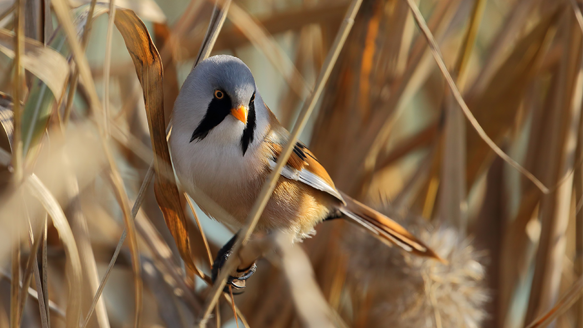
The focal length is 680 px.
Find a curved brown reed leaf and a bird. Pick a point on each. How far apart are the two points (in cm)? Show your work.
Curved brown reed leaf: pixel (155, 125), depth: about 19.3 cm
Bird: pixel (247, 157), depth: about 22.2 cm
Difference in the image plane: about 2.6 cm
Depth difference = 22.2 - 19.3 = 2.9 cm
Distance = sqrt(difference in the image plane^2 + depth difference^2) = sqrt(2.6^2 + 2.9^2) = 3.9 cm
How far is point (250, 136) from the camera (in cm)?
22.5
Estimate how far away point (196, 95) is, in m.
0.218
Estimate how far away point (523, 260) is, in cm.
30.6
